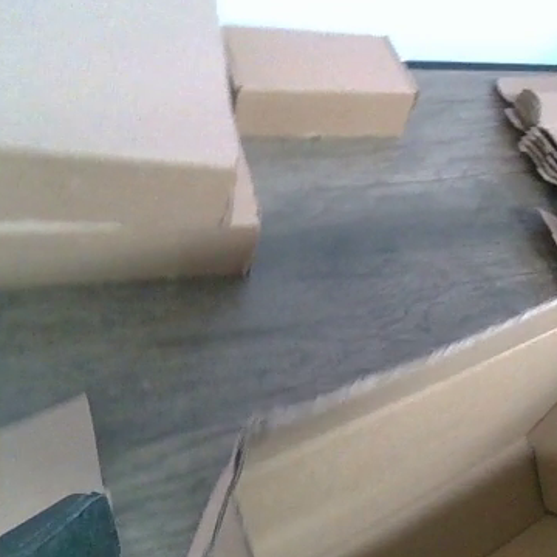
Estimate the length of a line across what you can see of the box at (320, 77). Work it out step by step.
Physical size ≈ 10.3 cm
Endpoints: (318, 134), (322, 32)
Size in the image = √((322 − 318)² + (134 − 32)²) = 102 px
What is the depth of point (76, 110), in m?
0.342
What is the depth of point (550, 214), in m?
0.597
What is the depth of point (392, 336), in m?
0.480
